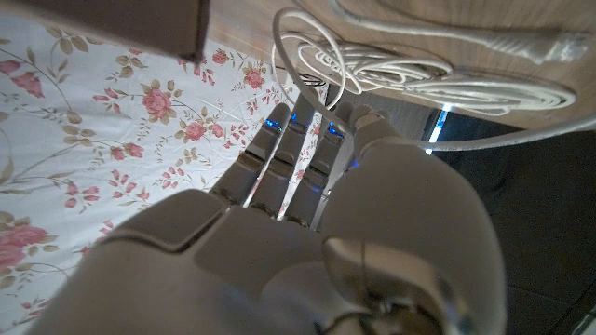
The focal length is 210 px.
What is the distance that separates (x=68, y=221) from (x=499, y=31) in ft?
2.37

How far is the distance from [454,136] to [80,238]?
1.80 meters

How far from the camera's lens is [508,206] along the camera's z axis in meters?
1.09

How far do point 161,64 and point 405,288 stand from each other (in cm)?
59.3

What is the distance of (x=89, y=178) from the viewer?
0.45 meters

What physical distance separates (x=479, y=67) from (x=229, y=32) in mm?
373

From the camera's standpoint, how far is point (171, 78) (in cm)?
49.3

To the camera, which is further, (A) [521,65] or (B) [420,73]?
(B) [420,73]

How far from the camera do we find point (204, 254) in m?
0.06

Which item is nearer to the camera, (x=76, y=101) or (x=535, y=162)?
(x=76, y=101)

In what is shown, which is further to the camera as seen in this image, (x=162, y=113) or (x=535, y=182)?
(x=535, y=182)

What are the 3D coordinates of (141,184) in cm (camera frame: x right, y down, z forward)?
(-39.5, 2.8, 52.8)

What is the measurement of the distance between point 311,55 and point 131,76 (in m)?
0.39

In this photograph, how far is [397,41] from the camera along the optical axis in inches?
8.00

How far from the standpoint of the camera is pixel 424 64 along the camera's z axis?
0.775 feet

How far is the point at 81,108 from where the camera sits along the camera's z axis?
400 mm

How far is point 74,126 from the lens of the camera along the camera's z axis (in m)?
0.40

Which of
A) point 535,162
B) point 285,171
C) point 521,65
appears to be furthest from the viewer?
point 535,162

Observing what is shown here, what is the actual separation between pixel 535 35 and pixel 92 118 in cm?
62.7

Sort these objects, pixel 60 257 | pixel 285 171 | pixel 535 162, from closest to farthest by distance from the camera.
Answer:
pixel 285 171
pixel 60 257
pixel 535 162

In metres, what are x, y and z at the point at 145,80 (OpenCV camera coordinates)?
(-0.333, -0.190, 0.458)

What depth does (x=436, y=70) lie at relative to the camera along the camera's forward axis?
24.1 centimetres

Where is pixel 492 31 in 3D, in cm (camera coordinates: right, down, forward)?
(13.0, -8.7, 13.7)
